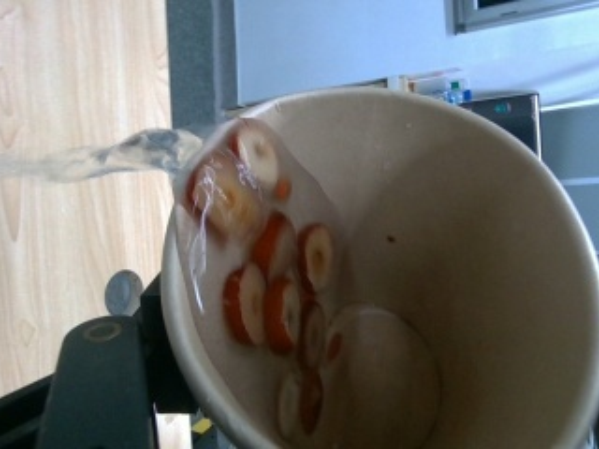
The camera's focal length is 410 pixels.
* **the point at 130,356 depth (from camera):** 6 centimetres
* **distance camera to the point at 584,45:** 117 centimetres
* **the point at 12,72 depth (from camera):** 33 centimetres
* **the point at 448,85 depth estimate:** 141 centimetres
